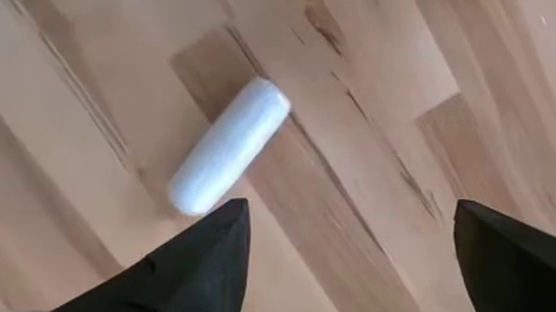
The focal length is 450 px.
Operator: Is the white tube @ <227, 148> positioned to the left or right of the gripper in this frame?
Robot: left
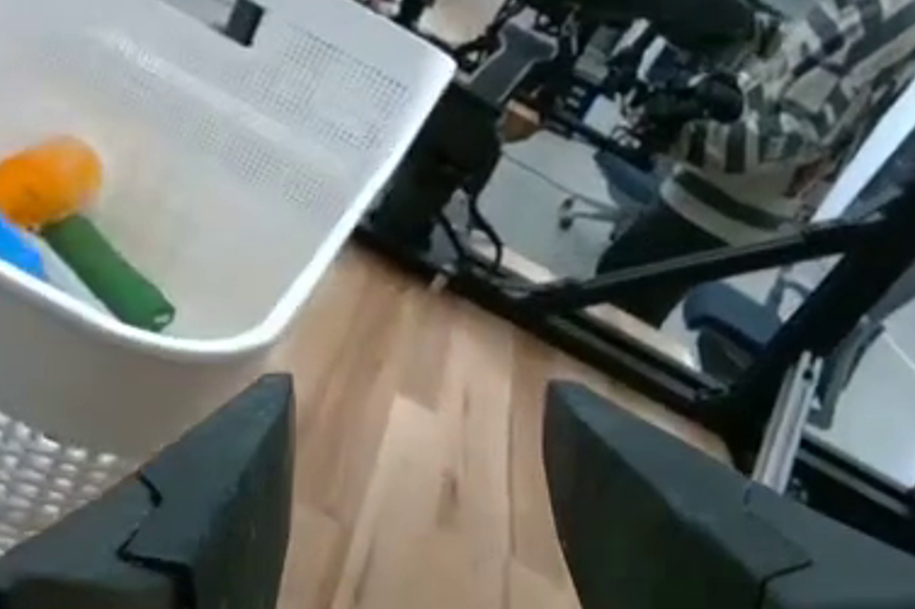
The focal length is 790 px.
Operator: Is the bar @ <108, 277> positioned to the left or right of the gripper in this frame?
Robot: left
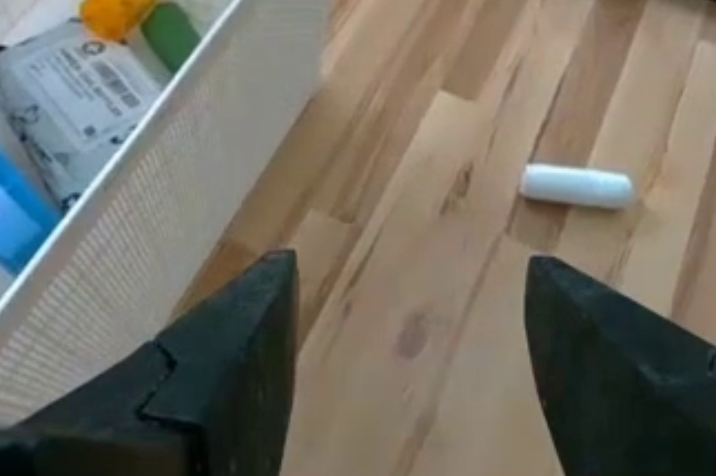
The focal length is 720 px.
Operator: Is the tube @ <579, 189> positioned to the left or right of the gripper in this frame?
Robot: right
